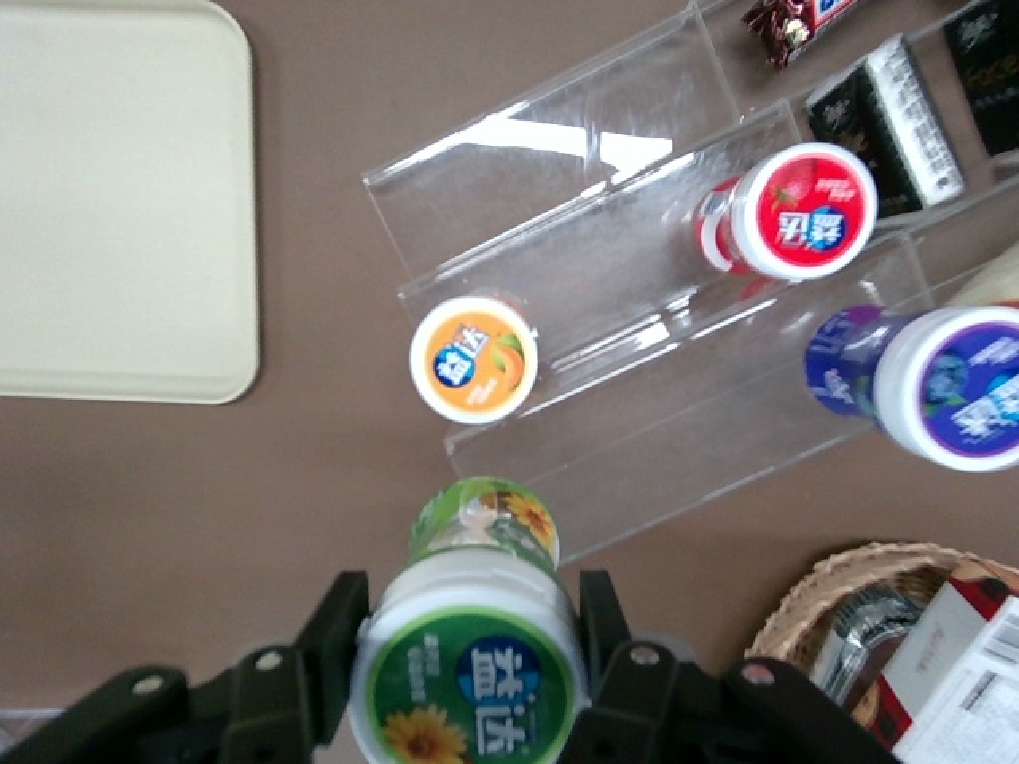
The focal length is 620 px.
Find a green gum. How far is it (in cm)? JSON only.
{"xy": [472, 650], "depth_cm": 12.9}
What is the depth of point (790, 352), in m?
0.286
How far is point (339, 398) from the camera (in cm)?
44.1
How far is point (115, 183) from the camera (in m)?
0.421
